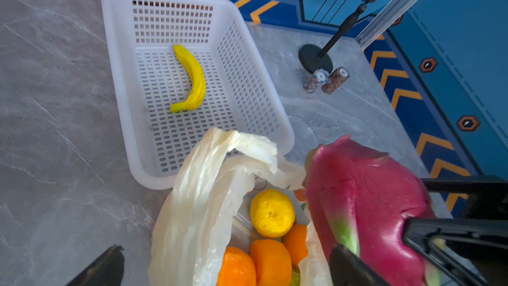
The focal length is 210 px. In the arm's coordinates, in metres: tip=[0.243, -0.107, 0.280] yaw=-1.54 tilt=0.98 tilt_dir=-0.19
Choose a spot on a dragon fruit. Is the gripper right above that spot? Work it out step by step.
Dragon fruit: pixel (365, 193)
Where the gripper would land: (193, 257)
Error right in the image ≈ 0.108 m
Error up in the image ≈ 0.037 m
Image right, in the arm's axes = (cos(yaw), sin(yaw)) = (cos(-1.54), sin(-1.54)) = (0.031, -1.000)
Image up, in the arm's axes = (-sin(yaw), cos(yaw)) = (1.000, 0.031)
Move = error right * image right + error up * image up = 0.108 * (0.031, -1.000) + 0.037 * (1.000, 0.031) = (0.040, -0.107) m
Target = tip + move = (0.243, -0.107) + (0.040, -0.107) = (0.283, -0.214) m
Length of the move = sqrt(0.040^2 + (-0.107)^2) = 0.114 m
Lined up (within 0.02 m)? 0.114 >= 0.02, so no
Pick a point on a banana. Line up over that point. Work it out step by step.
Banana: pixel (192, 65)
Where the gripper would land: (193, 257)
Error right in the image ≈ 0.004 m
Error up in the image ≈ 0.328 m
Image right, in the arm's axes = (cos(yaw), sin(yaw)) = (cos(-1.54), sin(-1.54)) = (0.031, -1.000)
Image up, in the arm's axes = (-sin(yaw), cos(yaw)) = (1.000, 0.031)
Move = error right * image right + error up * image up = 0.004 * (0.031, -1.000) + 0.328 * (1.000, 0.031) = (0.328, 0.006) m
Target = tip + move = (0.243, -0.107) + (0.328, 0.006) = (0.571, -0.101) m
Length of the move = sqrt(0.328^2 + 0.006^2) = 0.328 m
Already lined up (within 0.02 m)? 0.328 >= 0.02, so no
